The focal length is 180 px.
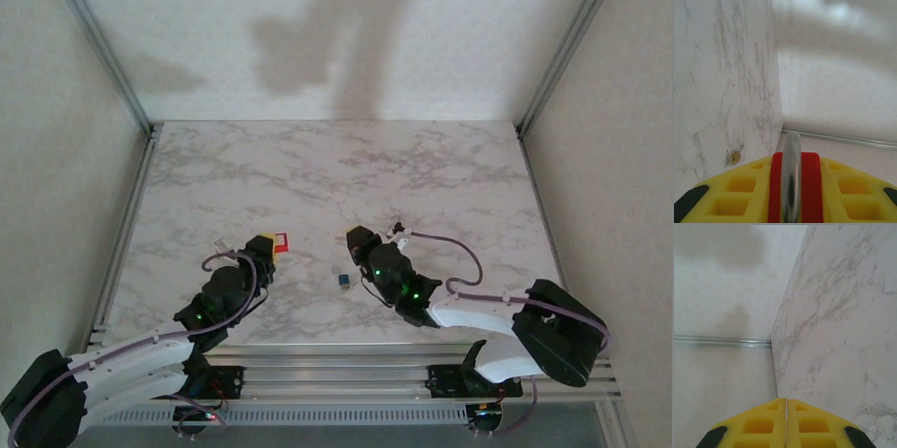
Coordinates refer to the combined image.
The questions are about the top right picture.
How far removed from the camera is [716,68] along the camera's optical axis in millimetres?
306

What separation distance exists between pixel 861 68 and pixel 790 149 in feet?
2.046

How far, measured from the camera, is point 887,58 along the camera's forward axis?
1.843 feet

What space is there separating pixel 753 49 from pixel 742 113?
15.6cm

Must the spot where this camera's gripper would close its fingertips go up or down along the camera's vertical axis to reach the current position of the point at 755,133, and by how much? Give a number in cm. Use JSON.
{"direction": "down", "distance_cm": 3.6}

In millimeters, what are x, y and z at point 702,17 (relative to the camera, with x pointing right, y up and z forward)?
(-115, 131, 255)

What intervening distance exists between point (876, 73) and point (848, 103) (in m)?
0.182

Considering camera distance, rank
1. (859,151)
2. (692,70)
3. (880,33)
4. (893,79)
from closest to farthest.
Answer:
(692,70), (880,33), (893,79), (859,151)

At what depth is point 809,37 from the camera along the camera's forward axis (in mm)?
580

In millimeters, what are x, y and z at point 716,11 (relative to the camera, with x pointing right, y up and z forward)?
(-106, 155, 283)

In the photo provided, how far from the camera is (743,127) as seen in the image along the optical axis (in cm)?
45.0

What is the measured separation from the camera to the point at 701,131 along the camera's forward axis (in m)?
0.289

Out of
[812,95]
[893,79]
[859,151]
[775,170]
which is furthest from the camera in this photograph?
[859,151]

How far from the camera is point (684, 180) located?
0.267 meters

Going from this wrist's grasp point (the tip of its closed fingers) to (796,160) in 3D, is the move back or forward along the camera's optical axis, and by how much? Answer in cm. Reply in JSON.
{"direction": "back", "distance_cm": 2.8}

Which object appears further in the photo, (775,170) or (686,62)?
(686,62)

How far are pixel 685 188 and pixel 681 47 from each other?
0.650ft

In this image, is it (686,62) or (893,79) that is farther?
(893,79)

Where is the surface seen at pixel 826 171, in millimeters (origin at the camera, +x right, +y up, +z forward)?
(17, -25, 75)

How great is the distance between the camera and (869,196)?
5.8cm

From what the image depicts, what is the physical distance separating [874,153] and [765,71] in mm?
692

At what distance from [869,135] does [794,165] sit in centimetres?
92.4

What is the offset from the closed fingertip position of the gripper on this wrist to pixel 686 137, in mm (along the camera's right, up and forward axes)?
(-143, -7, 163)

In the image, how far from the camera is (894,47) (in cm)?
53.0

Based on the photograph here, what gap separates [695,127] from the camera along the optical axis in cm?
27.3

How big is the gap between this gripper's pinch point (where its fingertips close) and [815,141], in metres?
0.877

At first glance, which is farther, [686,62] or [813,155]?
[686,62]
